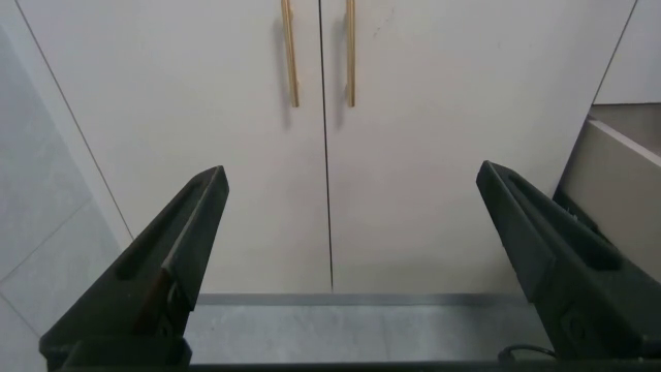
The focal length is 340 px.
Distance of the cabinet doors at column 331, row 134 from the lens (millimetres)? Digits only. 518
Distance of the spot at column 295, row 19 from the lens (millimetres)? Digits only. 422
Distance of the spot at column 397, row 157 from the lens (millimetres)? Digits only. 543
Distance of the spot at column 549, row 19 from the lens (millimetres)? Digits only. 422
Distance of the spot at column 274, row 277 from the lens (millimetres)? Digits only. 718
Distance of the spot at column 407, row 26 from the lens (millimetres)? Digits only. 427
